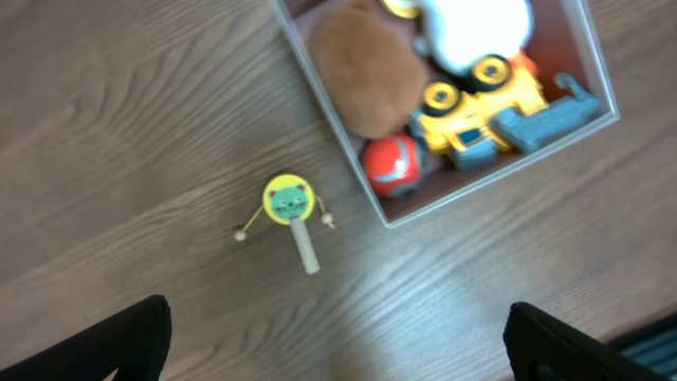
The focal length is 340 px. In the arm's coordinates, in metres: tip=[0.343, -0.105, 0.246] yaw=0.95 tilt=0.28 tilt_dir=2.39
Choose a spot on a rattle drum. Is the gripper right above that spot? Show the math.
Rattle drum: pixel (290, 201)
Going straight down, the gripper lands at: (328, 179)
Error right in the picture ~ -0.037 m
Error up in the picture ~ -0.020 m
Picture right, in the arm's axes = (cos(yaw), sin(yaw)) = (cos(0.95), sin(0.95)) = (0.582, 0.813)
Picture up, in the arm's axes = (-sin(yaw), cos(yaw)) = (-0.813, 0.582)
Move = error right * picture right + error up * picture up = -0.037 * (0.582, 0.813) + (-0.020) * (-0.813, 0.582) = (-0.005, -0.042) m
Goal = tip + move = (0.343, -0.105) + (-0.005, -0.042) = (0.338, -0.147) m
Distance to move = sqrt((-0.005)**2 + (-0.042)**2) = 0.042 m
Lined up (within 0.02 m)? 0.042 >= 0.02, so no
